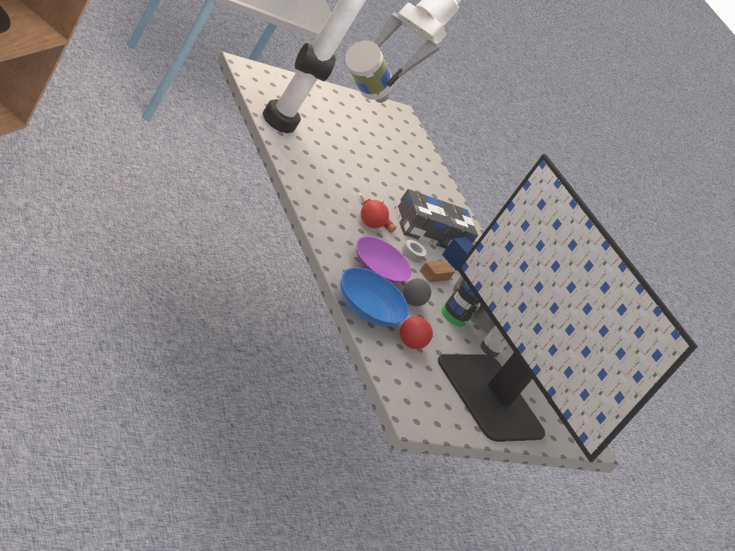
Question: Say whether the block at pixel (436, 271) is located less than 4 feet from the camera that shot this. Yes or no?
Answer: No.

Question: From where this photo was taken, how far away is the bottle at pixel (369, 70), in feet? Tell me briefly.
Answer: 8.5 feet or so.

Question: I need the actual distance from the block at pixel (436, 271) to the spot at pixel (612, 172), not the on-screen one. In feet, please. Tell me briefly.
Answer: Roughly 9.4 feet.

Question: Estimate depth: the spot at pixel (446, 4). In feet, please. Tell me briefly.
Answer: Somewhere near 8.8 feet.

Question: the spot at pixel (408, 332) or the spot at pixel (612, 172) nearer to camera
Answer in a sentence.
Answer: The spot at pixel (408, 332) is closest.

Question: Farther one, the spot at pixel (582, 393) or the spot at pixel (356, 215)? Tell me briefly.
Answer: Looks like the spot at pixel (356, 215).

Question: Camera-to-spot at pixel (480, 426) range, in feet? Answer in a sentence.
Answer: I'd say 8.7 feet.

